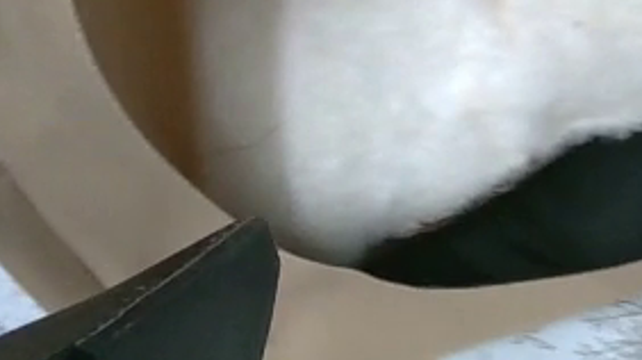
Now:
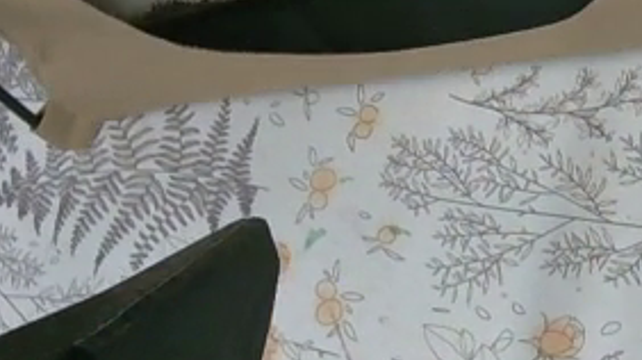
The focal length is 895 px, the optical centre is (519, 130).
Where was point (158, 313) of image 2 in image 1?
on the gripper
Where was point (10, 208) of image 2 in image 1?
hidden
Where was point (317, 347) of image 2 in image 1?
out of view
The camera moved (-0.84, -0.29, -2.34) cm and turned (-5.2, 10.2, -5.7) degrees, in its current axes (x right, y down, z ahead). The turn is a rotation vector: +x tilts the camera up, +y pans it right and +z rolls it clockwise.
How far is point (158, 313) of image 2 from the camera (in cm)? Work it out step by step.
In image 1: it moves with the camera, so can't triangulate
Depth ~ 10.4 cm
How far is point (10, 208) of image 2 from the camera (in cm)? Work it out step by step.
In image 1: hidden, so can't triangulate
Depth ~ 45.7 cm
